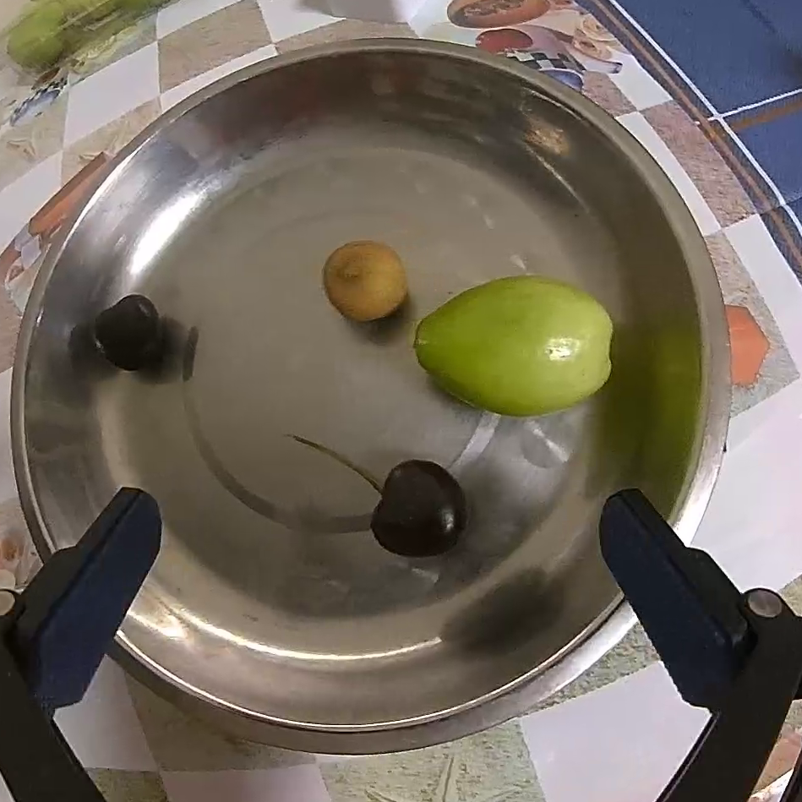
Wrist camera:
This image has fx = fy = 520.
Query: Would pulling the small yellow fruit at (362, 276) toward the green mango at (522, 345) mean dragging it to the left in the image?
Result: No.
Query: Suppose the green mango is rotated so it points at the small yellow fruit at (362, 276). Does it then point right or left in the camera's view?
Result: Left.
